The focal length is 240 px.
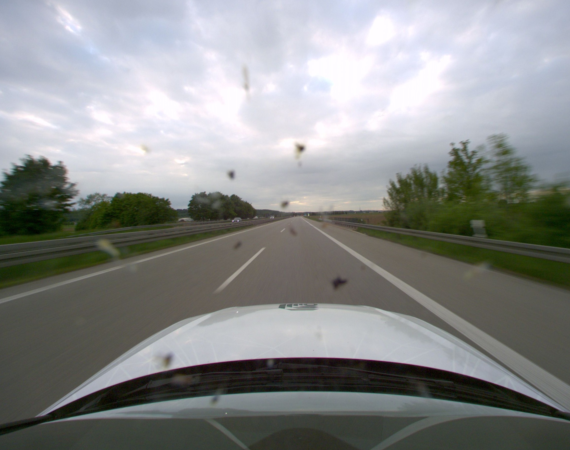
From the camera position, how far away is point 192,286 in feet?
18.0

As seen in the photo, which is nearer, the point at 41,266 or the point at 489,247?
the point at 489,247

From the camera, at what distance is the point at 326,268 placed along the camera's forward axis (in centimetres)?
689

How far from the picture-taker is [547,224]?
780 cm

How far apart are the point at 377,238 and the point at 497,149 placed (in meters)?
7.45

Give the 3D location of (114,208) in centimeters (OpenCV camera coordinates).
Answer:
(-4143, -403, 5979)

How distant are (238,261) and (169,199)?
5444cm

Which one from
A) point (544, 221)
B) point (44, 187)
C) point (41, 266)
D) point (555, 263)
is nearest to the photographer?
point (555, 263)

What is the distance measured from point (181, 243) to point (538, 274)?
14.3m

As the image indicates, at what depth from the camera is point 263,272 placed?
6607 mm

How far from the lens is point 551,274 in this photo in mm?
4988

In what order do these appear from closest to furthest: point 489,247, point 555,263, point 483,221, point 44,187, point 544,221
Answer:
point 555,263, point 489,247, point 544,221, point 483,221, point 44,187

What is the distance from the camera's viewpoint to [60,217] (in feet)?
94.4

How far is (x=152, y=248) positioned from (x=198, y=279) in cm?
676

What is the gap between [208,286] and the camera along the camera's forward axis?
537 cm

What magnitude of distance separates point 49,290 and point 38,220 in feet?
104

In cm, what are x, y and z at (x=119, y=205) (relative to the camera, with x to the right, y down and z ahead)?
(-3968, -462, 5875)

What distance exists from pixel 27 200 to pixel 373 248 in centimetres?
3601

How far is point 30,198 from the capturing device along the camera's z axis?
26.6 meters

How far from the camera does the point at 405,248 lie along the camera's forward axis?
1051 centimetres

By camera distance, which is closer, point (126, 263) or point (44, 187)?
point (126, 263)

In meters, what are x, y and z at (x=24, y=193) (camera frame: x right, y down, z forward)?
(-28.20, -3.42, 26.94)

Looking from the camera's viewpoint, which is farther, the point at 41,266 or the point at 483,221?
the point at 483,221
